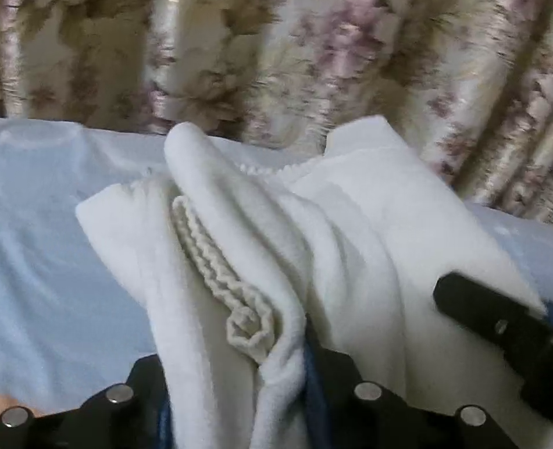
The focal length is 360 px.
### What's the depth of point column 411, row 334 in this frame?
approx. 12.5 cm

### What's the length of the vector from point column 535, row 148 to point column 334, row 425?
approx. 67.7 cm

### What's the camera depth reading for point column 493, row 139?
approx. 53.7 cm

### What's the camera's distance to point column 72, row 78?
approx. 42.0 cm

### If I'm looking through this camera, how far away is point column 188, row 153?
approx. 13.7 cm

